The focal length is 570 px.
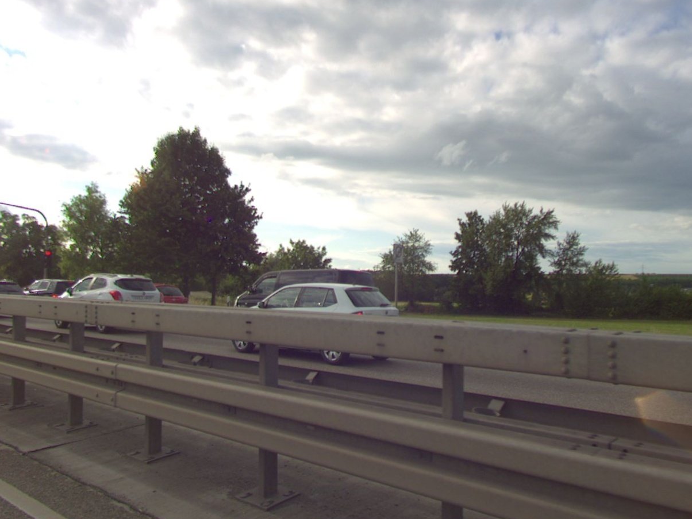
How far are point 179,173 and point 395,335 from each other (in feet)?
102

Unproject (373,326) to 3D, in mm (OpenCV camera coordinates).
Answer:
(483, 1155, 10283)

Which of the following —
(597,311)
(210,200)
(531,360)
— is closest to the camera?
(531,360)

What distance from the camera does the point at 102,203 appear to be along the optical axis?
40.7 metres

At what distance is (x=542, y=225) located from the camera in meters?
75.2

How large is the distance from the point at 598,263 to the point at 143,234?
61217 mm

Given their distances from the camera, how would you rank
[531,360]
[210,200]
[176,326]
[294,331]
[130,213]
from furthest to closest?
[210,200] > [130,213] > [176,326] > [531,360] > [294,331]

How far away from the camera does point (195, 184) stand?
124ft

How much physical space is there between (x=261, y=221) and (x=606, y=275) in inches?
2094

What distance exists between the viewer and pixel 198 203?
40.4 meters

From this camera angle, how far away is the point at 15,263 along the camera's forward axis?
255 ft

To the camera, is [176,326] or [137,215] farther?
[137,215]

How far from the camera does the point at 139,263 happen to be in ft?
109

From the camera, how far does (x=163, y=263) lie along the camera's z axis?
36699mm

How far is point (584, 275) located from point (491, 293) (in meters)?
11.8

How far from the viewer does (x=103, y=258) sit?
3502cm

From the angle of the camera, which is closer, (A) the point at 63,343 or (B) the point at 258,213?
(A) the point at 63,343

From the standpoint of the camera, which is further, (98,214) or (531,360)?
(98,214)

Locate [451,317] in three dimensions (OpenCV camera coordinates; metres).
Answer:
(0.55, 0.29, 3.01)

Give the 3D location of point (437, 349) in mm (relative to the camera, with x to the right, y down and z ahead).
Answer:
(2337, 2231, 14813)

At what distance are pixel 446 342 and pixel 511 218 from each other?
63386mm

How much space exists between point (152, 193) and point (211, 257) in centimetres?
684

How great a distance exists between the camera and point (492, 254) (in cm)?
7468
